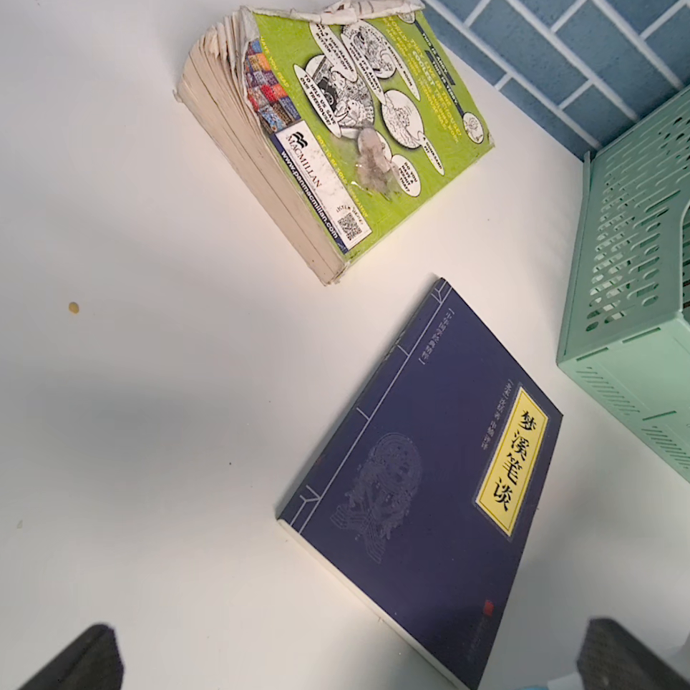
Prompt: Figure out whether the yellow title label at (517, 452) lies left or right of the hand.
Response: right

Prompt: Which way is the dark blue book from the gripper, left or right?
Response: right

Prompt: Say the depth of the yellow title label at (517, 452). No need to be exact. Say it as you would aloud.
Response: thirty-one centimetres

